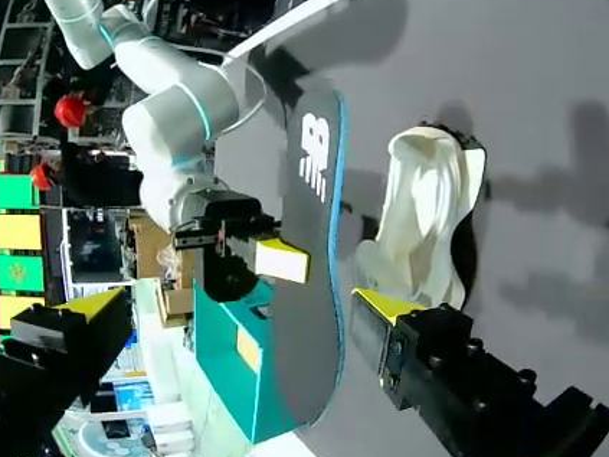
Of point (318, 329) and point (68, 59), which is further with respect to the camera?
point (68, 59)

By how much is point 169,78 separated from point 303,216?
0.319 meters

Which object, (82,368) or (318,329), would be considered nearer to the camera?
(82,368)

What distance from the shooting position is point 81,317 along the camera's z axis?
2.62 inches

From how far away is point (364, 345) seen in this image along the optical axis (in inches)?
4.02

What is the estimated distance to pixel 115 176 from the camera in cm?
201.0

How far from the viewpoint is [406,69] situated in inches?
14.77

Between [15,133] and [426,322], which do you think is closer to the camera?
[426,322]

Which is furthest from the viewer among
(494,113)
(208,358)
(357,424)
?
(208,358)

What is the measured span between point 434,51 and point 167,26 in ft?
7.796

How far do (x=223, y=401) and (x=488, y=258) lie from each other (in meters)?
0.661

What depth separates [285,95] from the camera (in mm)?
621

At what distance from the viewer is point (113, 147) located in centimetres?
189.7

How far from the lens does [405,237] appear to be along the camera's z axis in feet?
1.106

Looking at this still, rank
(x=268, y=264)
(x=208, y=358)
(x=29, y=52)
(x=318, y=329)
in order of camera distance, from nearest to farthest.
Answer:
(x=318, y=329) → (x=268, y=264) → (x=208, y=358) → (x=29, y=52)

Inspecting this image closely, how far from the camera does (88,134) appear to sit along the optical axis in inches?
67.85

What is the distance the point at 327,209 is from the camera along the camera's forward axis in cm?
18.8

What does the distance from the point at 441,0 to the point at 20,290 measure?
729.0 cm

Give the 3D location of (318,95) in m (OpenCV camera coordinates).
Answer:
(0.012, -0.087, 0.189)

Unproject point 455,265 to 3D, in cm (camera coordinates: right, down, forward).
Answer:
(19.4, 5.3, 35.5)

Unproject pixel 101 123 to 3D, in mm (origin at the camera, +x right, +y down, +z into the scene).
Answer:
(-1468, -739, 1766)

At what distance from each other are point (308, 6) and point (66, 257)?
20.376 ft

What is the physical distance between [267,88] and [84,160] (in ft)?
6.418
